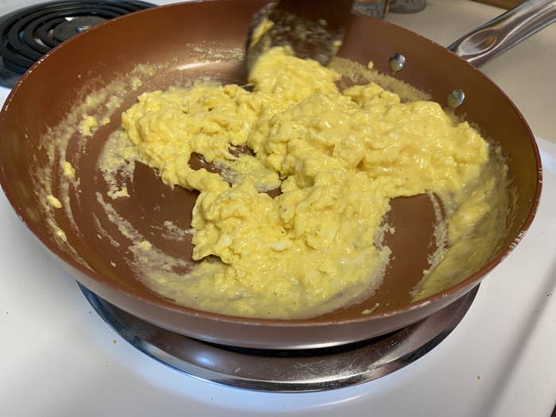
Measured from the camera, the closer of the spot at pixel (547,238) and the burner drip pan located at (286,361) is the burner drip pan located at (286,361).
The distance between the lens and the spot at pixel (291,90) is fifty-eight centimetres.
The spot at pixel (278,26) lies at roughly sixty centimetres from the camera.
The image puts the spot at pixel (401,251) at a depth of fifty centimetres.
